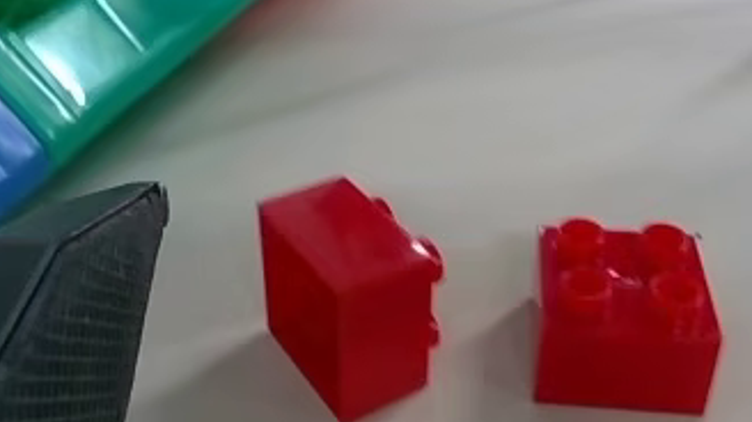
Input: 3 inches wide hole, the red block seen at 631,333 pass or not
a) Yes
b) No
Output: a
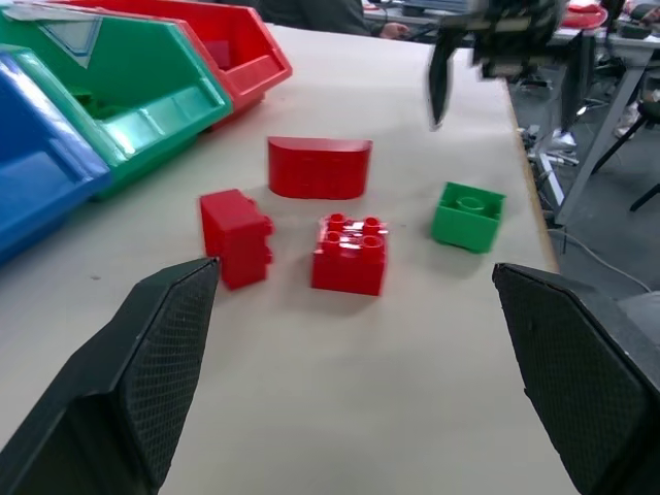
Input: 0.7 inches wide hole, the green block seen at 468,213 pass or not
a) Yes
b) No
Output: b
